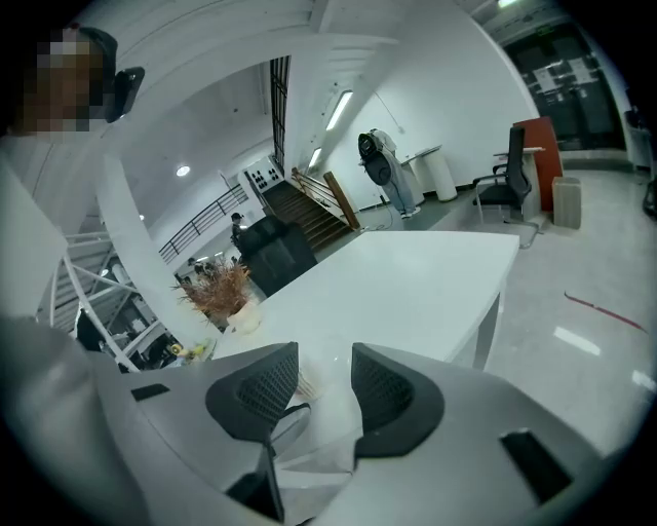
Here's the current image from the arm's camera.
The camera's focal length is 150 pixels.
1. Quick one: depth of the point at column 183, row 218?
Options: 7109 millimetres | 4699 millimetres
4699 millimetres
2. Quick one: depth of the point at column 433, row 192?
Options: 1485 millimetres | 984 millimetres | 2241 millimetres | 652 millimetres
2241 millimetres
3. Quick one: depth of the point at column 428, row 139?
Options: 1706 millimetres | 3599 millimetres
1706 millimetres
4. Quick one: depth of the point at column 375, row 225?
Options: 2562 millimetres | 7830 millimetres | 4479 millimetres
2562 millimetres
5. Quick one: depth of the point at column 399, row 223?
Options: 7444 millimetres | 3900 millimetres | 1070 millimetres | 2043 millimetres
2043 millimetres
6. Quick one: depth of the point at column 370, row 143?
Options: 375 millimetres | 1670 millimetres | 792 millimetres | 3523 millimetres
1670 millimetres
